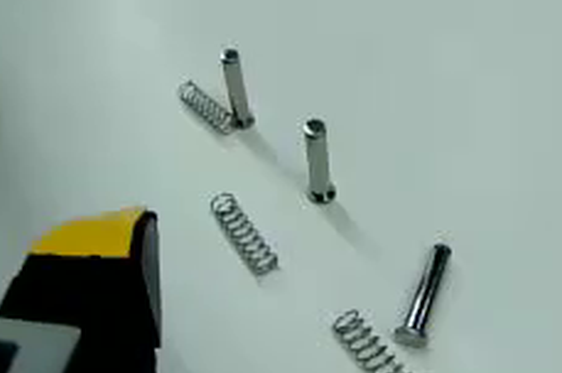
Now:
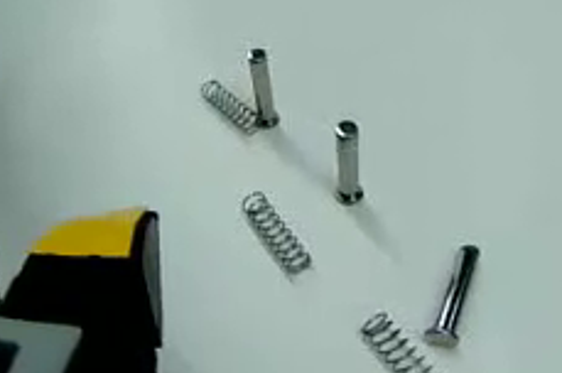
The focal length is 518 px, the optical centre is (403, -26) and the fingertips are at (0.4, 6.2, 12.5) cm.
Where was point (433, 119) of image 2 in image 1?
[408, 117]
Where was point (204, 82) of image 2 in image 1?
[181, 84]
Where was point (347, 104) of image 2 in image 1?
[319, 104]
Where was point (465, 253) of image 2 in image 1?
[436, 252]
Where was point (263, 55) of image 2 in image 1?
[236, 56]
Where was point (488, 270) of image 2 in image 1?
[459, 269]
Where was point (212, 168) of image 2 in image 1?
[187, 169]
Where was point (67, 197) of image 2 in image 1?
[52, 201]
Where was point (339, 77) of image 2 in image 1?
[318, 76]
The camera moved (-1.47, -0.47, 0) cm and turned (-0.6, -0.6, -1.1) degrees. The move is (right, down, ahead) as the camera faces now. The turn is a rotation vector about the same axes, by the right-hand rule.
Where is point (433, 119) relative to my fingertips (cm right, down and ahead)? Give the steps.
Match in image 1: (408, 117)
Lens distortion: small
Corrected for the turn = (408, 117) rotated by (0.6, 0.6, 1.1) degrees = (411, 111)
Shift in x = 411 − 433 = -22 px
Pixels from centre = 411 − 403 = 8 px
Depth = (focal length × move right − pixels from centre × move ahead) / shift = (518 × (-1.47) − 8 × 0) / (-22) = (-761.46 − 0) / (-22) = -761.46 / (-22) = 34.6 cm
Right of the camera ≈ 2.0 cm
Down from the camera ≈ 9.9 cm
From the fingertips = (right, down, depth) − fingertips = (2.0, 9.9, 34.6) − (0.4, 6.2, 12.5) = (1.6, 3.7, 22.1) cm
Would closing now pinch that exact spot? no
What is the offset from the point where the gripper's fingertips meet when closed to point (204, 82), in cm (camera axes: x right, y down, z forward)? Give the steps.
Match in image 1: (181, 84)
Lens distortion: too large to triangulate
Depth by eye ≈ 34.9 cm
Right of the camera ≈ -14.3 cm
Down from the camera ≈ 7.7 cm
From the fingertips = (right, down, depth) − fingertips = (-14.3, 7.7, 34.9) − (0.4, 6.2, 12.5) = (-14.7, 1.5, 22.4) cm
Would closing now pinch that exact spot? no
